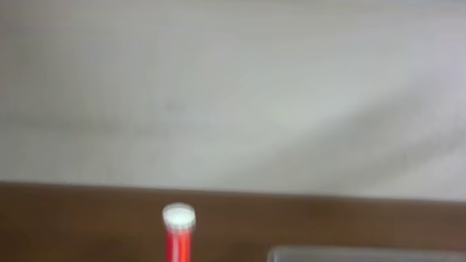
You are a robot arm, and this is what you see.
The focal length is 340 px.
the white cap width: 3.2 centimeters
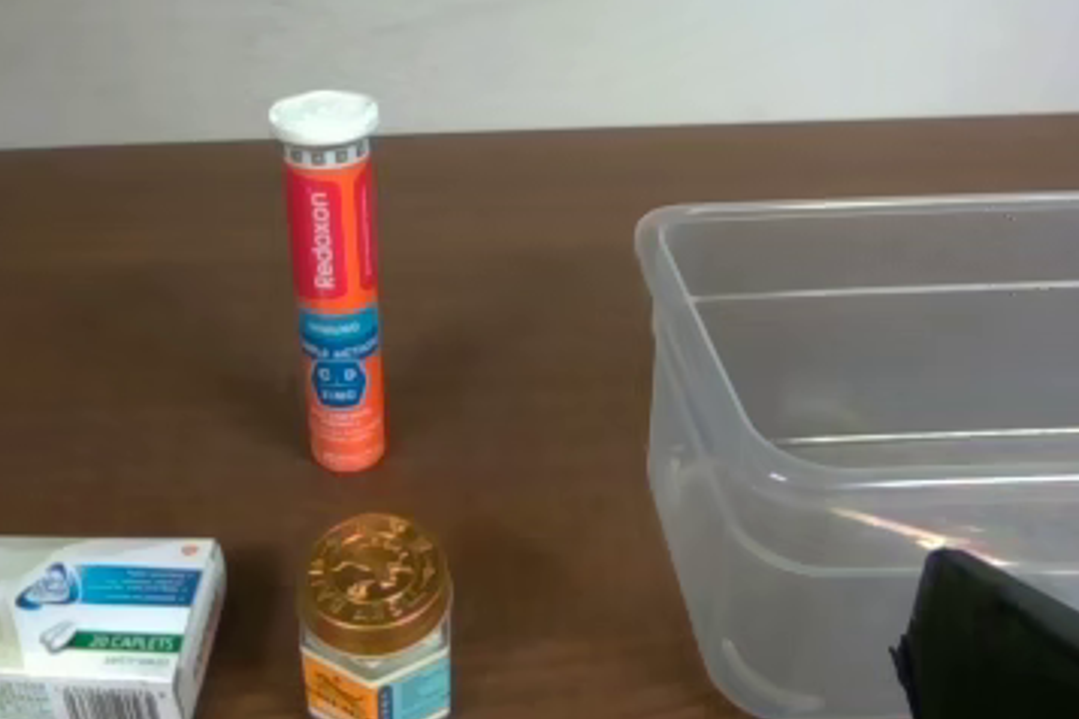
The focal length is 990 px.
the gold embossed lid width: 3.7 centimeters
